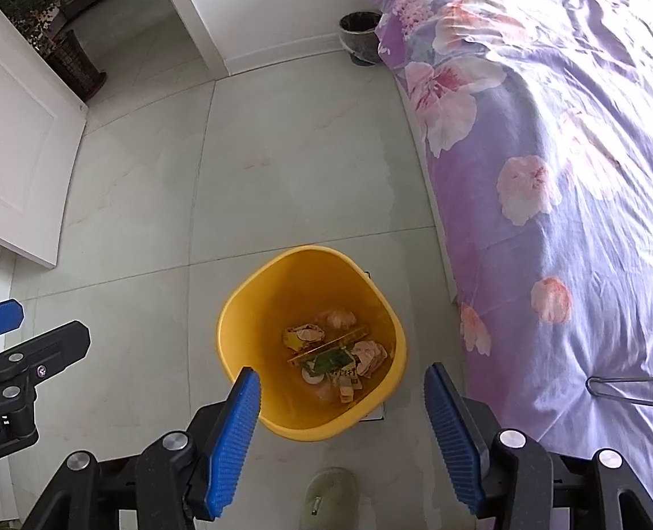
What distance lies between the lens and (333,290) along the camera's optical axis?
1.842ft

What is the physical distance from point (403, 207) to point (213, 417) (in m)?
0.83

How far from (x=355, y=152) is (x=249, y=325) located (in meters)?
0.64

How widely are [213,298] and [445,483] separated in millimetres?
721

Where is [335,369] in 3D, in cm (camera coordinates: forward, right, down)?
(57.8, 1.4, 17.6)

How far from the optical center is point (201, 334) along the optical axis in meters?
0.85

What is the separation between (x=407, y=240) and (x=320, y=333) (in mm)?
358

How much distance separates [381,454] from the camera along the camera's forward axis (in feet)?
2.22

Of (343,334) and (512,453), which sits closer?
(512,453)

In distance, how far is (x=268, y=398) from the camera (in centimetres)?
46.9

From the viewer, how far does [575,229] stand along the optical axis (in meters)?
0.28

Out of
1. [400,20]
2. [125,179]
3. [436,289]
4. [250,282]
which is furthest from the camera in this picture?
[125,179]

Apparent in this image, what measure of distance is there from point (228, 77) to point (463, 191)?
1183 millimetres

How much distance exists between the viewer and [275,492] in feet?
2.24

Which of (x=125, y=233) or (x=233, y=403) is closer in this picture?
(x=233, y=403)

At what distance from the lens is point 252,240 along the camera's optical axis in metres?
0.92

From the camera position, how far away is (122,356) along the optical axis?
87.4 centimetres

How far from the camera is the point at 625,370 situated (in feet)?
0.80

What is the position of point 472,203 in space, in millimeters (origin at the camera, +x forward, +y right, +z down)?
(367, 163, -71)

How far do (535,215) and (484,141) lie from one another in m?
0.12

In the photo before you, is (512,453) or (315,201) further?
(315,201)

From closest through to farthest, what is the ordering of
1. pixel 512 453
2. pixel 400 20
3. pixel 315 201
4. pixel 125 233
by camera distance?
pixel 512 453
pixel 400 20
pixel 315 201
pixel 125 233

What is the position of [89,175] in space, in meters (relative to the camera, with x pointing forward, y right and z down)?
(1.187, -0.988, -0.385)
